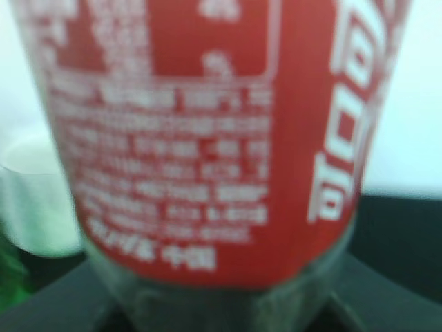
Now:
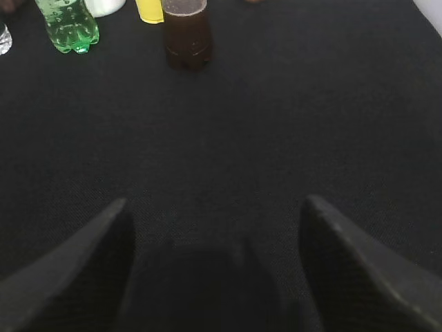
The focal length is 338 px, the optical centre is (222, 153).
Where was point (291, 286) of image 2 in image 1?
out of view
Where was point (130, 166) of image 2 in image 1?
out of view
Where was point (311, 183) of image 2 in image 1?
out of view
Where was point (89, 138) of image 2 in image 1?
out of view
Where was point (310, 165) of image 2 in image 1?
out of view
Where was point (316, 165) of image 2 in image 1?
out of view
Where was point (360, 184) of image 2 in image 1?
out of view
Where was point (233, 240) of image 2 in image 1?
out of view
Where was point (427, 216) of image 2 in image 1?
out of view
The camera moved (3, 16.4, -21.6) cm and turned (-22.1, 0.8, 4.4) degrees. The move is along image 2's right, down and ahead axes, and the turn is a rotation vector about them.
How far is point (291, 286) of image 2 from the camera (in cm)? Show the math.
Match in image 1: out of view, so can't triangulate
Depth by eye ≈ 25.5 cm
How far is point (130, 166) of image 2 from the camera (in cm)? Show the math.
Match in image 1: out of view, so can't triangulate
Depth by eye ≈ 31.8 cm
